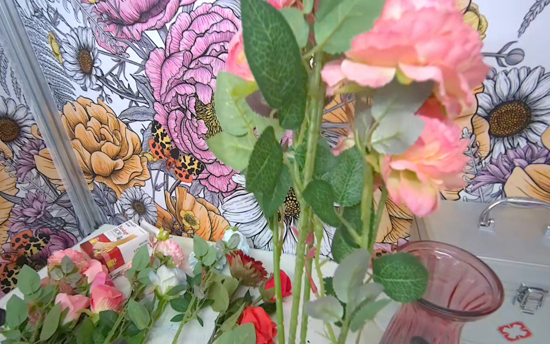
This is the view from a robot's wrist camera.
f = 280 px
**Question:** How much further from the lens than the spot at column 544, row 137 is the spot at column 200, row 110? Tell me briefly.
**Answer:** Approximately 0.159 m.

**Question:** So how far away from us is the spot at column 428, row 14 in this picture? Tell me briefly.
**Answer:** Estimated at 0.124 m.

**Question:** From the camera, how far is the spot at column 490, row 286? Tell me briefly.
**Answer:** Looks like 0.266 m.

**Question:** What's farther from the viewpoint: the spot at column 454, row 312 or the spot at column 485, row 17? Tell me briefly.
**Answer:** I'd go with the spot at column 485, row 17.

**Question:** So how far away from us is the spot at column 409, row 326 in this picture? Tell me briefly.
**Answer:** Looks like 0.291 m.

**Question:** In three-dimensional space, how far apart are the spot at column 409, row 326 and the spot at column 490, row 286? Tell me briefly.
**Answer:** That's roughly 0.086 m.

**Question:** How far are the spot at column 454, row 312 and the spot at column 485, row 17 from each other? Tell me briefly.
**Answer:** Straight line: 0.386 m.

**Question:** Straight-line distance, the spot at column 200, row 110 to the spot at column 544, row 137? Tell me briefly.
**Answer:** Approximately 0.604 m.

